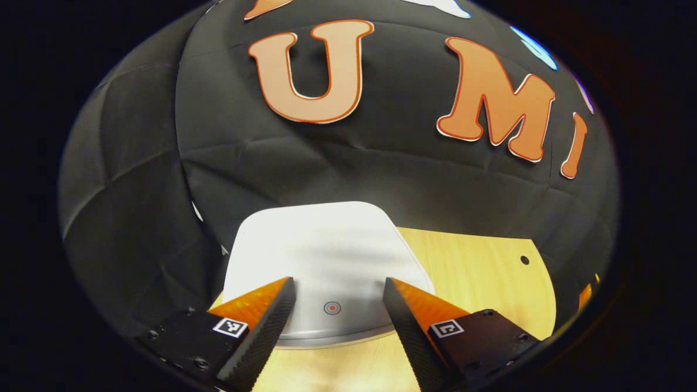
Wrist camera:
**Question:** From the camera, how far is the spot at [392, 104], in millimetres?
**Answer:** The camera is 380 mm from the spot at [392, 104].

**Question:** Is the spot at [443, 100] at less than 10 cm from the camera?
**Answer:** no

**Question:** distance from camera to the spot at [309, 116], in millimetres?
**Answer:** Roughly 441 mm from the viewpoint.

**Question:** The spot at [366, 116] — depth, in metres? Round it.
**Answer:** It's about 0.41 m away.

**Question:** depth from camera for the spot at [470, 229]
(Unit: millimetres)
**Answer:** Roughly 596 mm from the viewpoint.

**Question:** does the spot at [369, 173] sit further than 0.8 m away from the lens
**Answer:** no

